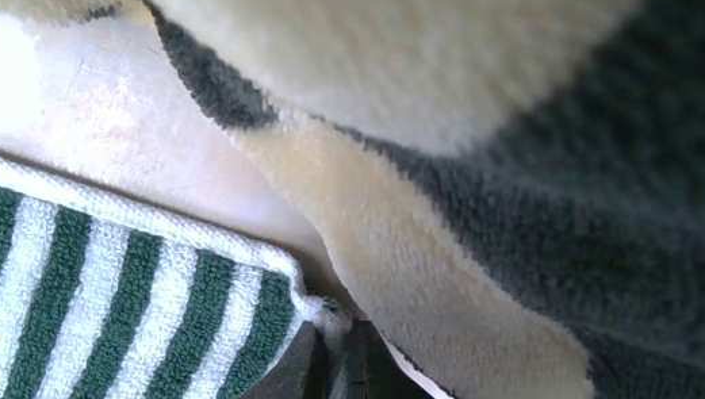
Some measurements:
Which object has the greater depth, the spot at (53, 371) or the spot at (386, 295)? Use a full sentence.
Checking the spot at (53, 371) against the spot at (386, 295), the farther from the camera turns out to be the spot at (53, 371).
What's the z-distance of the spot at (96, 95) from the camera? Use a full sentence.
The camera is separated from the spot at (96, 95) by 132 millimetres.
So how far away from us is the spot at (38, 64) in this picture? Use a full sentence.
The distance between the camera and the spot at (38, 64) comes out to 129 millimetres.
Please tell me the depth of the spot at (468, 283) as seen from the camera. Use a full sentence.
The range from the camera to the spot at (468, 283) is 71 millimetres.
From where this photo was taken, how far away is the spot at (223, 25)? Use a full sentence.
Along the camera's viewing axis, the spot at (223, 25) is 50 millimetres out.
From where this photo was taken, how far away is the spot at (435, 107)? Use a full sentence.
Relative to the camera, the spot at (435, 107) sits at a depth of 44 millimetres.
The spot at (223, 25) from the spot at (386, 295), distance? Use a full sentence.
A string stretched from the spot at (223, 25) to the spot at (386, 295) would measure 48 millimetres.
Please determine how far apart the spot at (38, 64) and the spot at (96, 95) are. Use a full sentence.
The distance of the spot at (38, 64) from the spot at (96, 95) is about 13 millimetres.
